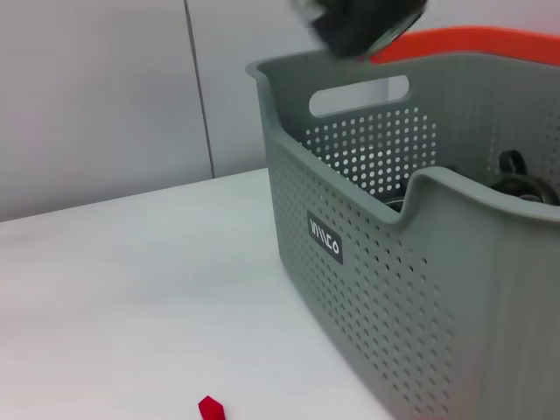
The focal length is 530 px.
what depth is the spot at (461, 79) at
Roughly is fine.
=> 53 centimetres
what depth is the spot at (248, 163) at
Roughly is fine.
=> 76 centimetres
what depth is the spot at (45, 150) at
Roughly is fine.
=> 67 centimetres
what depth is the spot at (298, 255) at
Roughly is fine.
=> 43 centimetres
what depth is the spot at (77, 165) at
Roughly is fine.
=> 69 centimetres
